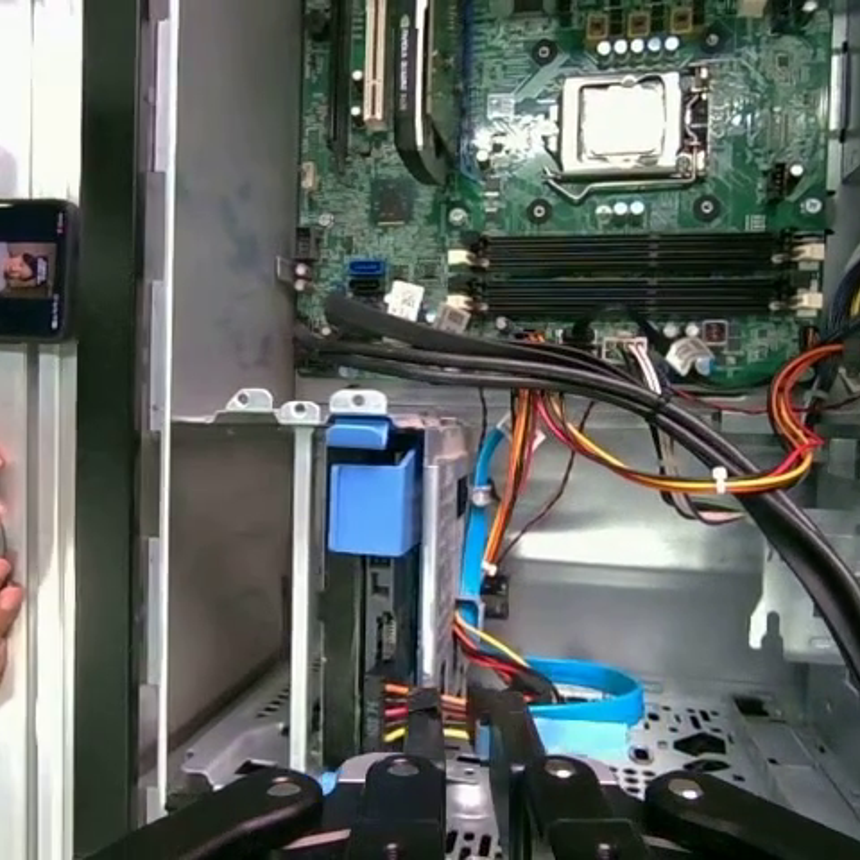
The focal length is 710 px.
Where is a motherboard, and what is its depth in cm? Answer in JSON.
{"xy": [576, 171], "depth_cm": 32.9}
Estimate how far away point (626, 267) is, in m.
0.325
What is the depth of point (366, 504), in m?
0.209
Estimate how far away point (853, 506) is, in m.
0.273
